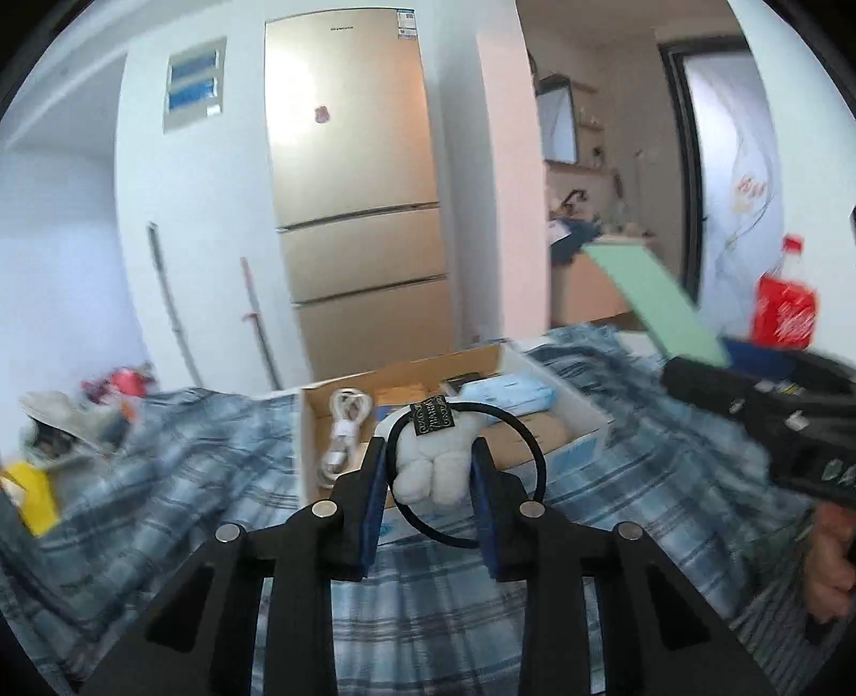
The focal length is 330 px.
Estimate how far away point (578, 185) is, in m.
1.61
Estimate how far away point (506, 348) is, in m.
0.38
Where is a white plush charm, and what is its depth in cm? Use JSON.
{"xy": [432, 462], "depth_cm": 10.5}
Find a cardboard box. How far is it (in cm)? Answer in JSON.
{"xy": [587, 424], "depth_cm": 26.0}
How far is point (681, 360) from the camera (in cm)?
10.4
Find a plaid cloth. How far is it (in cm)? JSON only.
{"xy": [426, 624], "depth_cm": 14.3}
